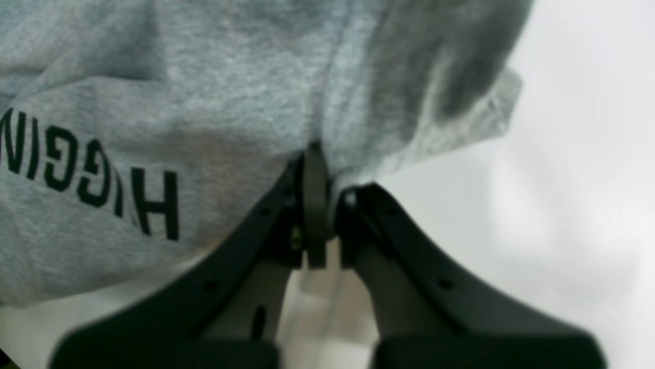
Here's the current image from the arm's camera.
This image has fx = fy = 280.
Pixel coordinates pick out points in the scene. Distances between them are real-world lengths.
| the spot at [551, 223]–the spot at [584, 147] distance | 0.038 m |
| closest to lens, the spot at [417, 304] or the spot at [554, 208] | the spot at [417, 304] |
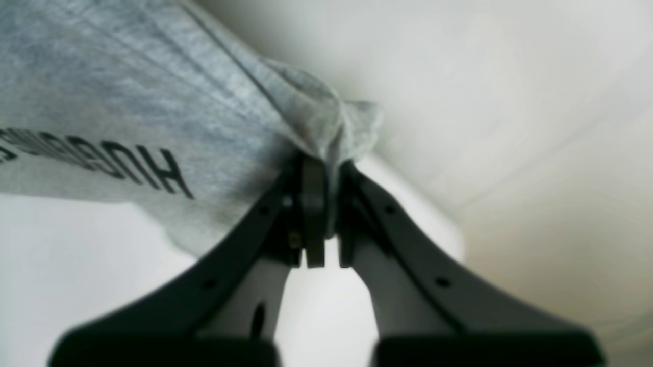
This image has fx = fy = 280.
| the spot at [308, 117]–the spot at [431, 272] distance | 0.073 m |
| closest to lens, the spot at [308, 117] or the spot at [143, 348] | the spot at [143, 348] |
